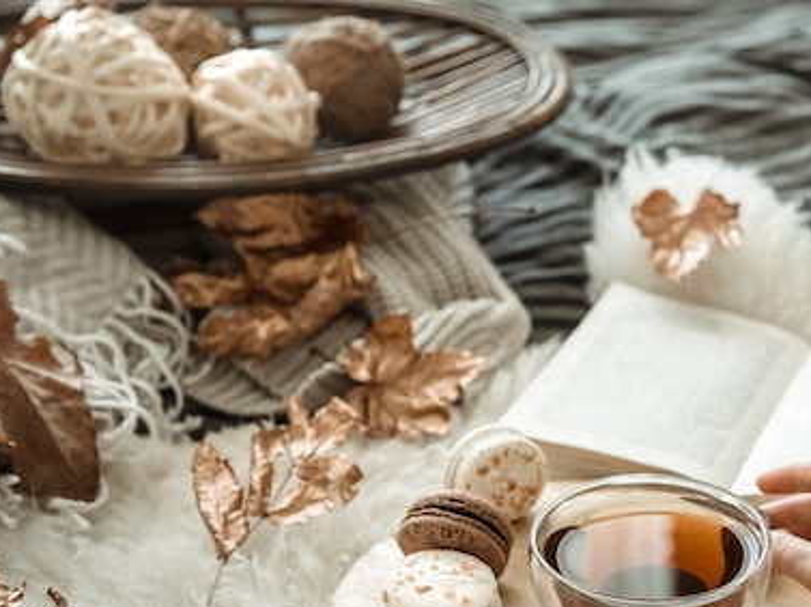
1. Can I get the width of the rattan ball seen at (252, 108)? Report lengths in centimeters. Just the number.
6.9
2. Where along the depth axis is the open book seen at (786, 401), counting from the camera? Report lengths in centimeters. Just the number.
107.0
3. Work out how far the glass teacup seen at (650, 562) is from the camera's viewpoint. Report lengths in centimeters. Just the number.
88.0
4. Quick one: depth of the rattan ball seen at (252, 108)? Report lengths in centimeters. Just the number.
108.9
